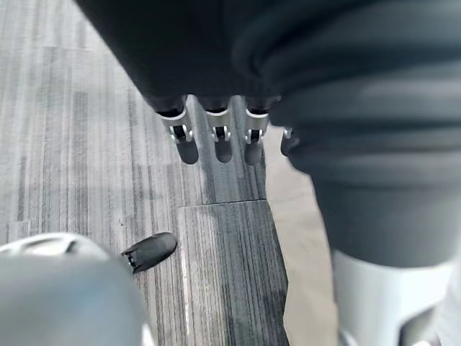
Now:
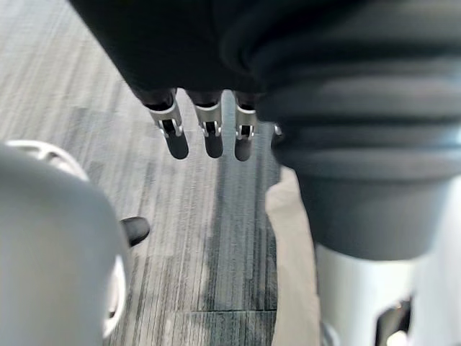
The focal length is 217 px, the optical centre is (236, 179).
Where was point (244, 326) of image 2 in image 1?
[244, 212]
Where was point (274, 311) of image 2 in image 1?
[266, 199]
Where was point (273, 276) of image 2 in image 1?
[262, 174]
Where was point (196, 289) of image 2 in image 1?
[197, 188]
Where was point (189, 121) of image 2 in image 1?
hidden
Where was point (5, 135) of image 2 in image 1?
out of view
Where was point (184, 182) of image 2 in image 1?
hidden
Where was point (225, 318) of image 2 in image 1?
[227, 208]
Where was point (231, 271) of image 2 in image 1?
[225, 172]
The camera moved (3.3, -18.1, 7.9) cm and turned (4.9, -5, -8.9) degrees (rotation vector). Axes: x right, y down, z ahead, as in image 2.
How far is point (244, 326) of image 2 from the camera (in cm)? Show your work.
In image 1: (244, 212)
Lens distortion: small
With the camera's turn undone = (244, 212) rotated by (-4.9, 5, 8.9) degrees = (257, 234)
Parallax in y = 234 - 326 = -92 px
Pixels from centre = 234 - 179 = 55 px
Depth = (focal length × move down - pixels from centre × move ahead) / parallax = (217 × (-18.1) - 55 × 7.9) / (-92) = (-3927.7 - 434.5) / (-92) = -4362.2 / (-92) = 47.4 cm
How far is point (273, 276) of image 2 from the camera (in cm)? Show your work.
In image 1: (262, 174)
Lens distortion: small
With the camera's turn undone = (262, 174) rotated by (-4.9, 5, 8.9) degrees = (281, 198)
Parallax in y = 198 - 276 = -78 px
Pixels from centre = 198 - 179 = 19 px
Depth = (focal length × move down - pixels from centre × move ahead) / parallax = (217 × (-18.1) - 19 × 7.9) / (-78) = (-3927.7 - 150.1) / (-78) = -4077.8 / (-78) = 52.3 cm
